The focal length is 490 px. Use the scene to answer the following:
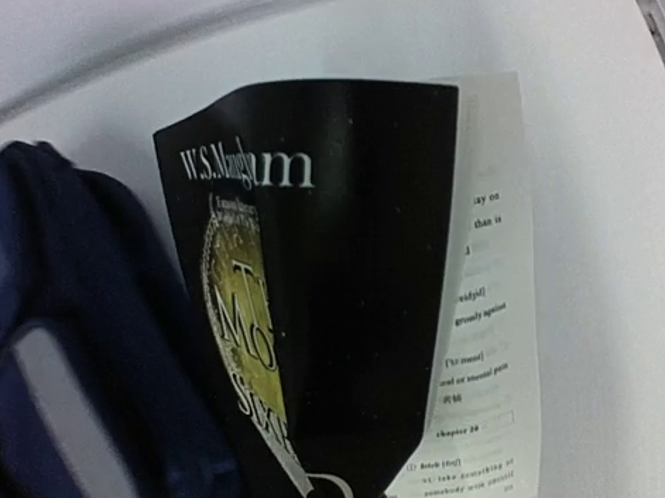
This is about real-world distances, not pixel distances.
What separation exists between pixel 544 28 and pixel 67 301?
0.36 metres

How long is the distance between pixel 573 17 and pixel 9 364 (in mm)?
439

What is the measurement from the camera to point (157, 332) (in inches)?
9.18

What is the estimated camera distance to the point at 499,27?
0.32 meters

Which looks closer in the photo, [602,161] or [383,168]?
[383,168]

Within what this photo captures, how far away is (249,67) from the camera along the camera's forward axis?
37.8cm

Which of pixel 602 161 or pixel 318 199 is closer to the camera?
pixel 318 199

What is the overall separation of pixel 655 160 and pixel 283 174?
29.8cm

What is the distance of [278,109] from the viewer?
0.08 m

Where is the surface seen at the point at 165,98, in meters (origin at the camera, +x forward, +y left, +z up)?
(0.397, 0.146, 0.132)

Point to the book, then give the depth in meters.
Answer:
(318,291), 0.080 meters

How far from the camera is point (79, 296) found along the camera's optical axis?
0.754ft

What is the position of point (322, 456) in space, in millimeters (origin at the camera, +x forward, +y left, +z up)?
(83, 2, -37)

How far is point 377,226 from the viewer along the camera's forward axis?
0.258ft

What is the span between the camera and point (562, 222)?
0.930 ft

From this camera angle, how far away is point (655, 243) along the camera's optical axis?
0.26 metres

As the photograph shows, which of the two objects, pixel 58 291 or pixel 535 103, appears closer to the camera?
pixel 58 291

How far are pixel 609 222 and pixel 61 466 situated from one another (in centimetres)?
34.2
